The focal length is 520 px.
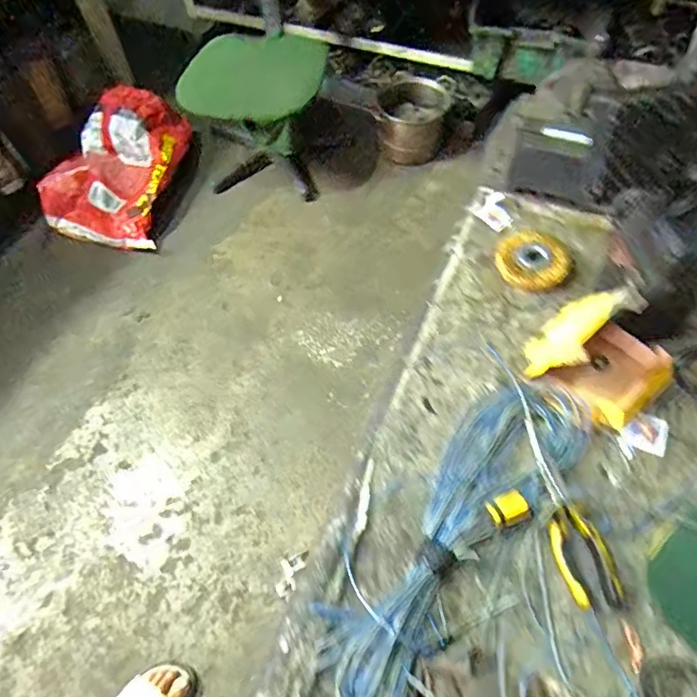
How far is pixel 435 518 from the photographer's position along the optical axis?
589 millimetres

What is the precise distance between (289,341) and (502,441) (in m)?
0.828

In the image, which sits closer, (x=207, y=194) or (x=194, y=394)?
(x=194, y=394)

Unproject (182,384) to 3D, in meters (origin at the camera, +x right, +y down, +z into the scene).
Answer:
(-0.419, 0.090, 1.315)

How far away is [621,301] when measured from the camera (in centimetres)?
61.1

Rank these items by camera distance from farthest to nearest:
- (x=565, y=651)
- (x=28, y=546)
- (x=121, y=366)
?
(x=121, y=366), (x=28, y=546), (x=565, y=651)

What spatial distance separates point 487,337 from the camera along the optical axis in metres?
0.725

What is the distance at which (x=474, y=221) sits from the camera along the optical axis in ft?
2.762

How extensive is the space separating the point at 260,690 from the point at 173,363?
0.950 meters

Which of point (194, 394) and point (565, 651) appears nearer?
point (565, 651)

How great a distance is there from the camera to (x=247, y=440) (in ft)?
4.043

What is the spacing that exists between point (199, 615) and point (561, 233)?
98.6 centimetres

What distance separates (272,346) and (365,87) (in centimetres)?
115.8

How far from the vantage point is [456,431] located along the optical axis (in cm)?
64.3

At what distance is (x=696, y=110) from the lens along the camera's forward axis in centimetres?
53.2

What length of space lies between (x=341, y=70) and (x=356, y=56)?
0.236 feet

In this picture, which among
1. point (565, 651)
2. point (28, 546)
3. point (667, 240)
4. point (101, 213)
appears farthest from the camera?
point (101, 213)

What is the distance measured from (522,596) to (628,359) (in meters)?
0.326

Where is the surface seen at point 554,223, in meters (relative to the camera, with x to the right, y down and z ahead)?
(0.324, -0.196, 0.821)

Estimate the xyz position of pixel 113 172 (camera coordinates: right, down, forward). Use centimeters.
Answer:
(-71.2, -53.2, 157.9)

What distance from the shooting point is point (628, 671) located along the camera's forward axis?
509 mm

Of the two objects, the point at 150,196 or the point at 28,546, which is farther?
the point at 150,196

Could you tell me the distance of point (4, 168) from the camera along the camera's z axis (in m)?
1.596
